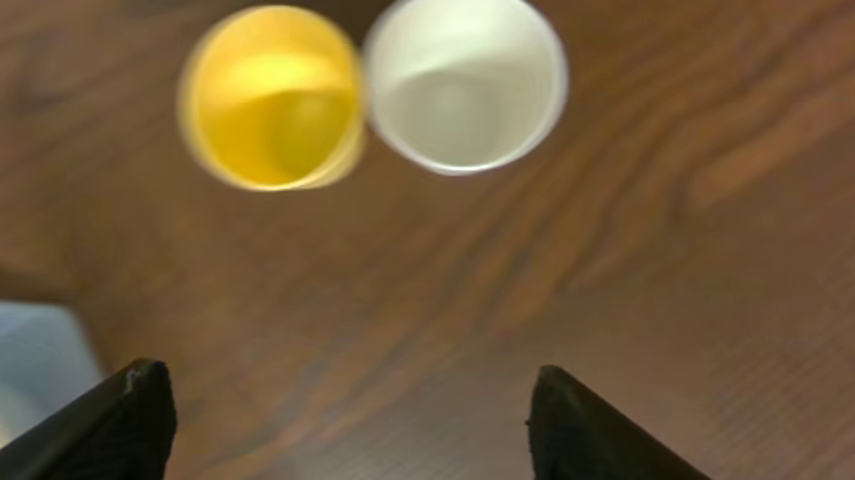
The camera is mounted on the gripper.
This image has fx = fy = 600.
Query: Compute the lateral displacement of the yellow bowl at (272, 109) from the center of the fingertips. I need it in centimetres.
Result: From here, 3.9 centimetres left.
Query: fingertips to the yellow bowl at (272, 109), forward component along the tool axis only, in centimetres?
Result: The yellow bowl at (272, 109): 23.7 centimetres.
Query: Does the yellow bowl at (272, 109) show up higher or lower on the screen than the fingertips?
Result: The yellow bowl at (272, 109) is higher in the image.
